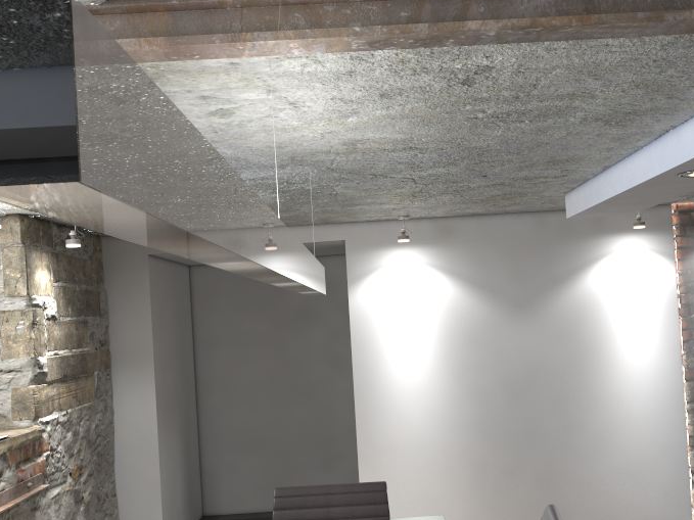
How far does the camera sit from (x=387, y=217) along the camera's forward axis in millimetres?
5793

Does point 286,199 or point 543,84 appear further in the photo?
point 286,199

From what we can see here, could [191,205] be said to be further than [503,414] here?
No

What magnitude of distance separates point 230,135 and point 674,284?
392 cm

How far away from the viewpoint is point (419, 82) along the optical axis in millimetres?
2431

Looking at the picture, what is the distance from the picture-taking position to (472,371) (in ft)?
19.4

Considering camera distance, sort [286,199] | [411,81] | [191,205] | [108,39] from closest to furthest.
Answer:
[108,39] → [191,205] → [411,81] → [286,199]

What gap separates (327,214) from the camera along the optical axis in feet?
17.9

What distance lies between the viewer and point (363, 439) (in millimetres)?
5902

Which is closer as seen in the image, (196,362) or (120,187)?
(120,187)

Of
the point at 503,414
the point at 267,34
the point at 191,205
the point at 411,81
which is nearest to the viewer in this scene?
the point at 191,205

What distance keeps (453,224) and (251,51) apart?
429 centimetres

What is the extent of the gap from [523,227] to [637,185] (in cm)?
219

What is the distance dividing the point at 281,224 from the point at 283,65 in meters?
0.54

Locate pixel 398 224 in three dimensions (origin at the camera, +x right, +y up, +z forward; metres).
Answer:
(0.34, 0.23, 5.98)

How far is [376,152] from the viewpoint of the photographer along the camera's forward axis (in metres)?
3.47

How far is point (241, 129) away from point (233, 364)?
461 cm

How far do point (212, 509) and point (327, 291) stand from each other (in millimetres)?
1973

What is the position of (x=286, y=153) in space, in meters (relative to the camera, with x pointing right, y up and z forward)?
(-0.22, 0.39, 3.38)

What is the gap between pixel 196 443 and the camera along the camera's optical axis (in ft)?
23.6

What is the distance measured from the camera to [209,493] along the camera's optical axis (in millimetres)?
7254

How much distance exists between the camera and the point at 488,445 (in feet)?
19.3

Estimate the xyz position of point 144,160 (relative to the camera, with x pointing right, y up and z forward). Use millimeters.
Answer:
(-153, 75, 699)
